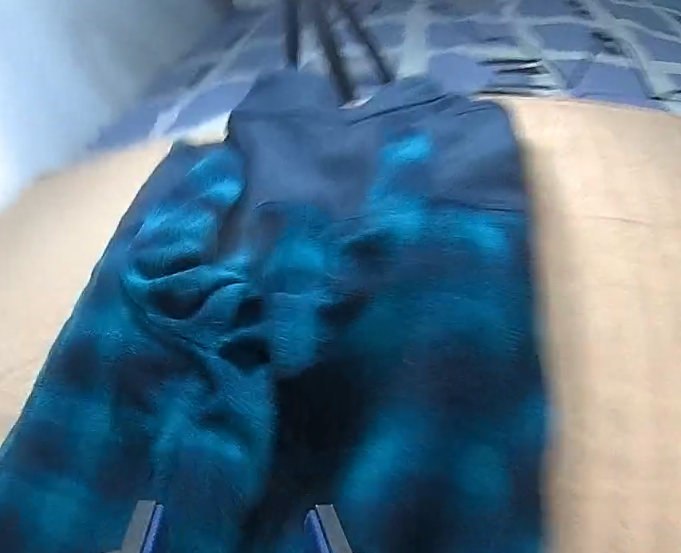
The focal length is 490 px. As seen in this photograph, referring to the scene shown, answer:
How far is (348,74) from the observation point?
1.393ft

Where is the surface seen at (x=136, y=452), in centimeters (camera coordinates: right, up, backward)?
(-9.3, -8.0, -19.9)

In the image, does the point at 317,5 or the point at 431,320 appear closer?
the point at 431,320

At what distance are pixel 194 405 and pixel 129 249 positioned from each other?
12.5cm

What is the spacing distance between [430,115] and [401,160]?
0.081 m

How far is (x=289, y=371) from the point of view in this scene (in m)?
0.202

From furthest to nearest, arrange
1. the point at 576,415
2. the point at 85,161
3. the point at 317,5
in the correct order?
the point at 85,161 → the point at 317,5 → the point at 576,415

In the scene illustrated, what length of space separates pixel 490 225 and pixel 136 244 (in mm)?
202

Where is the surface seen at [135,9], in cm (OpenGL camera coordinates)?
(-30.4, 47.0, -68.7)

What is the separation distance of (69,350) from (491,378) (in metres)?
0.220

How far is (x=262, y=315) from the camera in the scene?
236 millimetres

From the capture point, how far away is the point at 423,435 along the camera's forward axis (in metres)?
0.176

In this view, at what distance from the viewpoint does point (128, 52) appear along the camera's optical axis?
2.228 ft

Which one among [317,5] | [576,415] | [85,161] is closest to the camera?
[576,415]

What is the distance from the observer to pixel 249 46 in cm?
67.3

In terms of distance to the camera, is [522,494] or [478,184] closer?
[522,494]

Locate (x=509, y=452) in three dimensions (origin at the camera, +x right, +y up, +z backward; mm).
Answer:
(66, -62, -168)

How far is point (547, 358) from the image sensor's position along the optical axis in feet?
0.763

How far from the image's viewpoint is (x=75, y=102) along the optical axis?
1.929ft

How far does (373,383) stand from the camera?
192 millimetres

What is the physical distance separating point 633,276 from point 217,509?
25.4cm

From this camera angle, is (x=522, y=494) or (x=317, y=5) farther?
(x=317, y=5)
